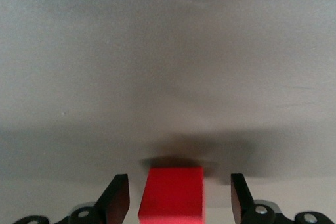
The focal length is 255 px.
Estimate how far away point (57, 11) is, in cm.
11.7
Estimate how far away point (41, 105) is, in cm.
14.2
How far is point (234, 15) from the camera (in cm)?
11.5
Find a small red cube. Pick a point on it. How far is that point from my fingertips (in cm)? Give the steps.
Where the fingertips would meet: at (179, 184), depth ~ 16.4 cm
Small red cube: at (171, 206), depth ~ 13.8 cm
Forward = object depth - fingertip depth = 13.8 - 16.4 = -2.6 cm
Right of the fingertips ~ -0.3 cm
Down from the fingertips ~ 0.3 cm
Distance = sqrt(forward**2 + right**2 + down**2) = sqrt((-2.6)**2 + (-0.3)**2 + 0.3**2) = 2.6 cm
